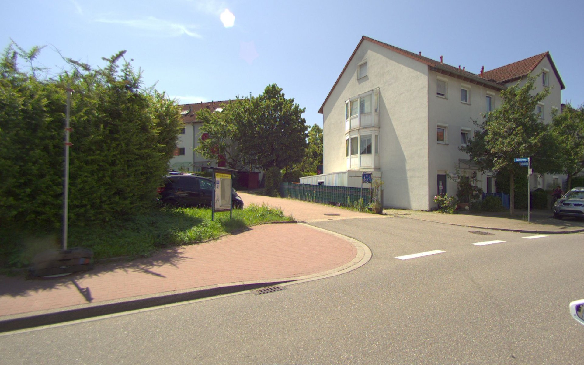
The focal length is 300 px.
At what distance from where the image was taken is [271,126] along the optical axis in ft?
93.4

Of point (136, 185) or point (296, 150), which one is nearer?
point (136, 185)

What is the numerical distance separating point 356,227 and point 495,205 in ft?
45.3

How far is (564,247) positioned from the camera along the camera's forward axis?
25.2 ft

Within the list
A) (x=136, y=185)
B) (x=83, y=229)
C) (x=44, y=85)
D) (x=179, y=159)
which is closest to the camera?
(x=44, y=85)

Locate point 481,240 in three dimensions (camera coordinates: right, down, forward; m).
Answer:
(5.28, 1.50, 8.45)

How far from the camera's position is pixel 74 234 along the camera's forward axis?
5938 millimetres

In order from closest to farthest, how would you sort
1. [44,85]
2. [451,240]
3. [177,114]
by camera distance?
[44,85], [451,240], [177,114]

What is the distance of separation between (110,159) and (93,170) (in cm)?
58

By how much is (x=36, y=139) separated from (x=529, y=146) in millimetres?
18465

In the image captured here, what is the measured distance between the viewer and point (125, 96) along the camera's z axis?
22.7 ft

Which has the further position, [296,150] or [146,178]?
[296,150]

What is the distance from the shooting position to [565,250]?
716 cm

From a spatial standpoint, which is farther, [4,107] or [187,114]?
[187,114]

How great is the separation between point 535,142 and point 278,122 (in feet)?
66.1

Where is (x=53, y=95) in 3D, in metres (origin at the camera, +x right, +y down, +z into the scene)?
(-4.52, -1.61, 5.64)

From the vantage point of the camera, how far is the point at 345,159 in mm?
22873

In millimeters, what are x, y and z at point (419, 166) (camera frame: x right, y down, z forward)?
(7528, -1035, 17923)

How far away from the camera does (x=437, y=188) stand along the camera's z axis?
1829 cm

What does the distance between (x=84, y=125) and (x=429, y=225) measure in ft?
35.8

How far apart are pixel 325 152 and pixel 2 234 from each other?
22.7 m

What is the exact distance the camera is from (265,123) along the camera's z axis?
28.7 meters

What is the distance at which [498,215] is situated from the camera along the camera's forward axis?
14938mm
